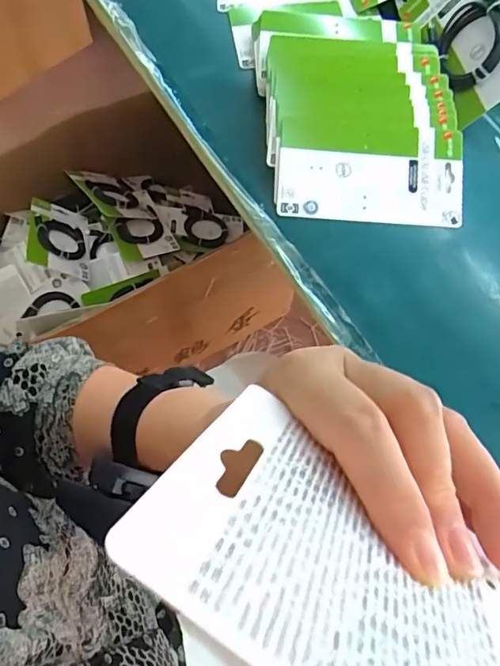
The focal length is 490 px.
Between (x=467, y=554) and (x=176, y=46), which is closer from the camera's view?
(x=467, y=554)

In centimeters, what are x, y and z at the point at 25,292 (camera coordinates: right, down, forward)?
(-36.0, -6.5, 79.3)

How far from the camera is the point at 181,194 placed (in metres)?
1.008

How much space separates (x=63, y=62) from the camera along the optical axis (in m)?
1.499

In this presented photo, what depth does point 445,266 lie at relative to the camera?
0.461 meters

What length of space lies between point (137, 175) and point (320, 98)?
0.635 metres

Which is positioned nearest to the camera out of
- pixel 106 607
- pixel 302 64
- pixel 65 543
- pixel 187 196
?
pixel 65 543

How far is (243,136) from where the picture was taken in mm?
516

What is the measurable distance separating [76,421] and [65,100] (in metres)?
1.609

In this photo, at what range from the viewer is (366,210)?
488mm

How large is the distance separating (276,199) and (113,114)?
20.83 inches

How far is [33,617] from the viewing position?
0.786 ft

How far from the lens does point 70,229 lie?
856mm

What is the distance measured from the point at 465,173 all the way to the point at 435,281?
149mm

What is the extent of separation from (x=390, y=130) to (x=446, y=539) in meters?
0.446

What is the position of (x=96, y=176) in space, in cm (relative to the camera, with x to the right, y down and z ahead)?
(-29.9, -30.3, 95.9)

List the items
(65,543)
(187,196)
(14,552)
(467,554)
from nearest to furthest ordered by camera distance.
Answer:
(467,554) < (14,552) < (65,543) < (187,196)

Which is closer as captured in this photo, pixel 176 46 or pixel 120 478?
pixel 120 478

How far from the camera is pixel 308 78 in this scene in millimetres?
515

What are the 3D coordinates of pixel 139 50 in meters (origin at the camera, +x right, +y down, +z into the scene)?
(-0.124, -0.319, 0.557)

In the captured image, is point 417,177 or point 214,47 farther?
point 214,47

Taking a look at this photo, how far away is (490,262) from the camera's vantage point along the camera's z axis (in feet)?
1.553

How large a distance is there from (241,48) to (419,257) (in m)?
0.326
